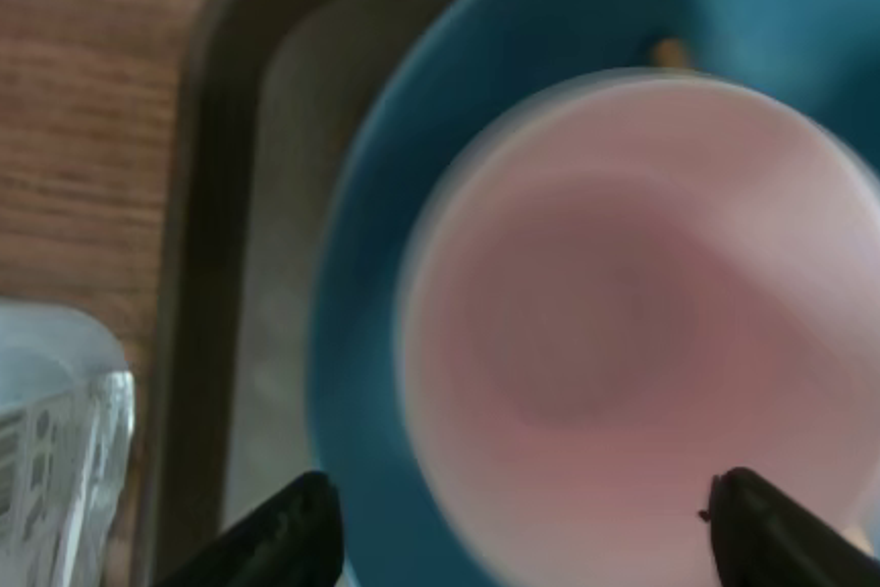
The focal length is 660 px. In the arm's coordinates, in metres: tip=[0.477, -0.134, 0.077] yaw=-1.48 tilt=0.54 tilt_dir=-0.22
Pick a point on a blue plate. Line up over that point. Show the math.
Blue plate: pixel (844, 5)
Spot straight below the gripper: (461, 418)
Offset right in the picture ~ 0.088 m
Offset up in the picture ~ 0.102 m
Picture right, in the arm's axes = (cos(yaw), sin(yaw)) = (cos(-1.48), sin(-1.48)) = (0.091, -0.996)
Picture up, in the arm's axes = (-sin(yaw), cos(yaw)) = (0.996, 0.091)
Move = offset right * picture right + offset up * picture up = 0.088 * (0.091, -0.996) + 0.102 * (0.996, 0.091) = (0.110, -0.078) m
Goal = tip + move = (0.477, -0.134) + (0.110, -0.078) = (0.587, -0.212) m
Distance to move = sqrt(0.110**2 + (-0.078)**2) = 0.135 m
Lined up already (within 0.02 m)? 0.135 >= 0.02, so no
